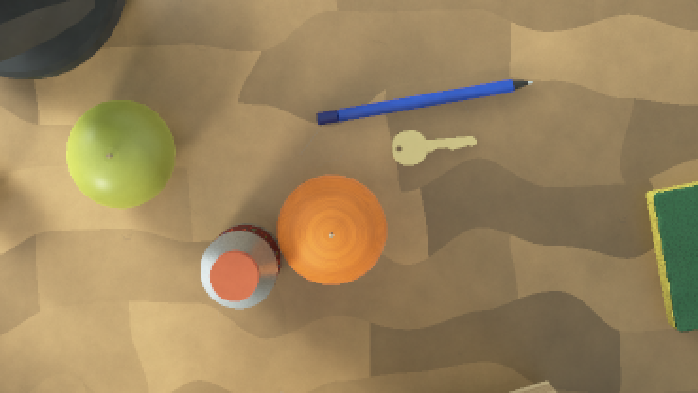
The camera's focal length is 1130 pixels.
- how far away is the key at (422, 146) from the camera in this shot
(in m)
- 0.778 m
- Distance of the bottle at (241, 265) relative to the key at (422, 146) (m)?
- 0.167 m
- Find the depth of the bottle at (241, 265). (in m)
- 0.683 m
- how far between the point at (364, 104) and the point at (426, 99)
(in m)
- 0.042 m
- please estimate depth for the point at (46, 312)
(in m)
- 0.785 m
